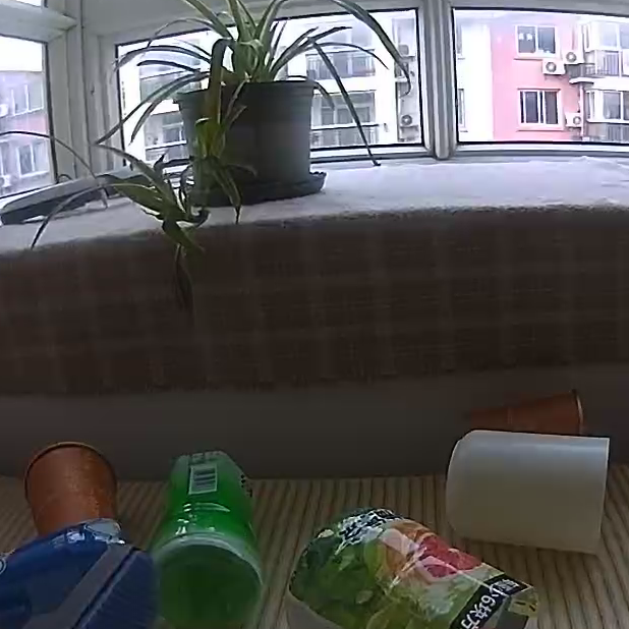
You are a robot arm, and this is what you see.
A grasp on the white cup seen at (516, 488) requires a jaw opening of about 6.8 cm.
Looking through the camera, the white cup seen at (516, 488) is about 36.3 cm away.
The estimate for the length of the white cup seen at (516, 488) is 9.6 cm.
